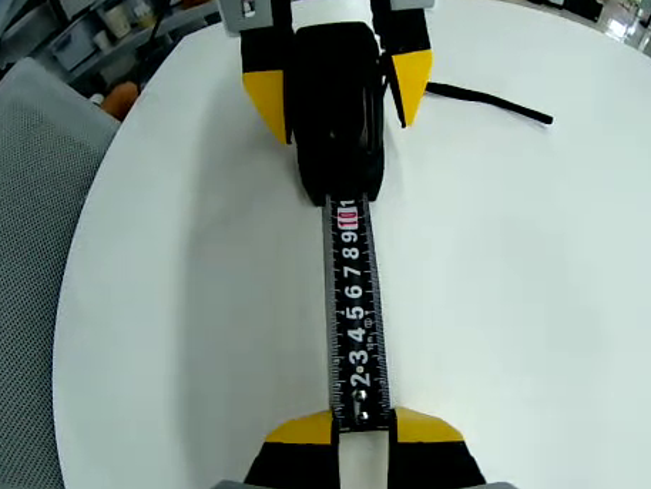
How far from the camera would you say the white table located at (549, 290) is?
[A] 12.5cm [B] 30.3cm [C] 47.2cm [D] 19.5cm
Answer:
A
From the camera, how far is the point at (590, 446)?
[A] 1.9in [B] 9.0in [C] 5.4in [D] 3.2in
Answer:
D
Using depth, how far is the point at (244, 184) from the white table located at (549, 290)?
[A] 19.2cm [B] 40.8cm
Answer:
A
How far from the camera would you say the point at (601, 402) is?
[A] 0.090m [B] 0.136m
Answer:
A
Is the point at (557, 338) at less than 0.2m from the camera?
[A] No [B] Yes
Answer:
B
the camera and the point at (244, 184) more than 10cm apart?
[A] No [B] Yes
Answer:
B
